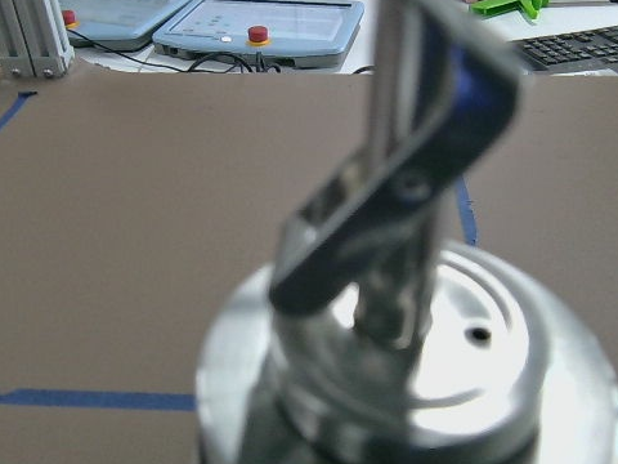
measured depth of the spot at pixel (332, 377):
5.7 inches
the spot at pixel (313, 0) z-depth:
39.5 inches
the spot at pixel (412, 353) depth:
5.8 inches
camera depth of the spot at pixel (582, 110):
21.4 inches
